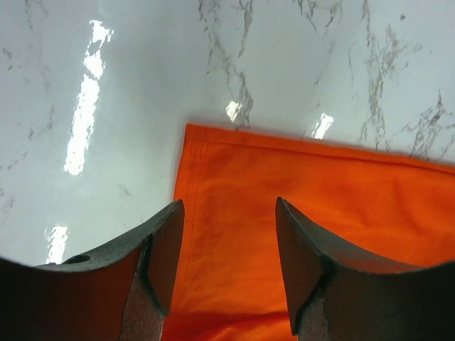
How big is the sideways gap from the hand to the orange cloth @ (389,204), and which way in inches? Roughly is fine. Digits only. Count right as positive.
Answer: +6
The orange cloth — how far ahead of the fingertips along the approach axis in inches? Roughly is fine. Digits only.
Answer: 2
